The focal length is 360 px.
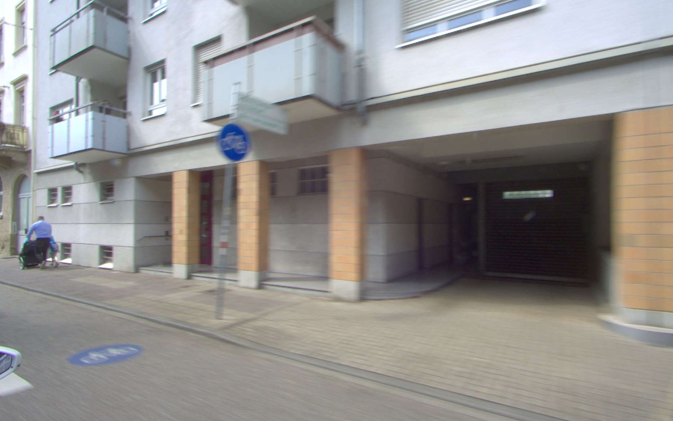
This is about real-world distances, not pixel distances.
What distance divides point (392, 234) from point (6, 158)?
18.8 m

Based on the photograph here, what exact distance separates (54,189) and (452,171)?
1545 centimetres

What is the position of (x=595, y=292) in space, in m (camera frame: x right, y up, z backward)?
(5.24, -1.61, -7.20)

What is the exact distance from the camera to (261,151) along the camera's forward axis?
8028 mm

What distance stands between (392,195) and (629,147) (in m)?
4.35

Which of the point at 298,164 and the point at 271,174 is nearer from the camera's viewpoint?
the point at 298,164

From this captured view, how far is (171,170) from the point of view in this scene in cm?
985

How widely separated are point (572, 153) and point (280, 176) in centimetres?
712

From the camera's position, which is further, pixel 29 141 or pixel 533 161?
pixel 29 141

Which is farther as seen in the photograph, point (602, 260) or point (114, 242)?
point (114, 242)

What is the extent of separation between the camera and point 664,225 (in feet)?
14.3

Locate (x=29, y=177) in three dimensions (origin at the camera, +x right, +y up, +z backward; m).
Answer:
(-13.88, 1.44, -16.04)

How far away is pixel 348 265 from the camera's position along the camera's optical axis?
669 cm

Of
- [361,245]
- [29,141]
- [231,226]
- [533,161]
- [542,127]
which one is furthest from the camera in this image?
[29,141]

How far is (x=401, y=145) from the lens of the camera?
650cm

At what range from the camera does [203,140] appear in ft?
29.7

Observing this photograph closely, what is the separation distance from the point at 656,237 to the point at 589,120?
66.1 inches

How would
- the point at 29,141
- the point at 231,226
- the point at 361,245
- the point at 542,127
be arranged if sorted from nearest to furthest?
the point at 542,127, the point at 361,245, the point at 231,226, the point at 29,141

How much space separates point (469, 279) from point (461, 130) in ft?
15.6

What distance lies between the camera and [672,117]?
434cm

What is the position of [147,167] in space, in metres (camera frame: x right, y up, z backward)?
(-5.56, 1.22, -10.47)

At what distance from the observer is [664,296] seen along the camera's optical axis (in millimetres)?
4303

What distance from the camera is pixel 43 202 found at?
47.8 feet
